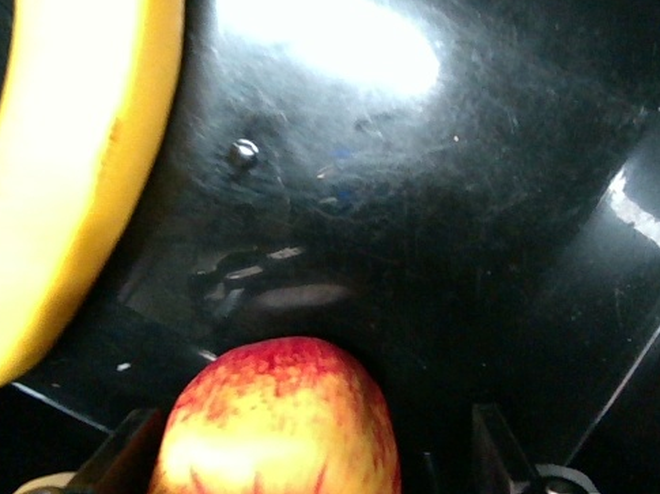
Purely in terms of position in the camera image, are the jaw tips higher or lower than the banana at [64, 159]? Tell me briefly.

The jaw tips are lower in the camera image.

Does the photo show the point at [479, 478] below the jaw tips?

Yes.

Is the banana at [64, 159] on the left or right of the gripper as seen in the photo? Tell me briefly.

For alignment with the banana at [64, 159], the direction of travel is left.

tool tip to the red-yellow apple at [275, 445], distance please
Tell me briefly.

The red-yellow apple at [275, 445] sits 44 mm from the gripper's fingertips.

